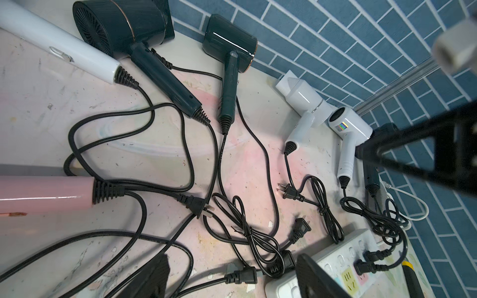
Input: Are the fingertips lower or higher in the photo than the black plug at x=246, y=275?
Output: higher
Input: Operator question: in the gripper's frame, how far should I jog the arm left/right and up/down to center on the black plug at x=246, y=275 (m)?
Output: right 0.017 metres and down 0.134 metres
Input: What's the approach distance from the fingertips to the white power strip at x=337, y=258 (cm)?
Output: 12.4 centimetres
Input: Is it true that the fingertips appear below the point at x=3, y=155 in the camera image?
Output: yes
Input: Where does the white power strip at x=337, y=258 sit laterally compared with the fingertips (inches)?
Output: right 7.1 inches
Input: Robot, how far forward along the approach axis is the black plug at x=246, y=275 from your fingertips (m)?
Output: 0.067 metres
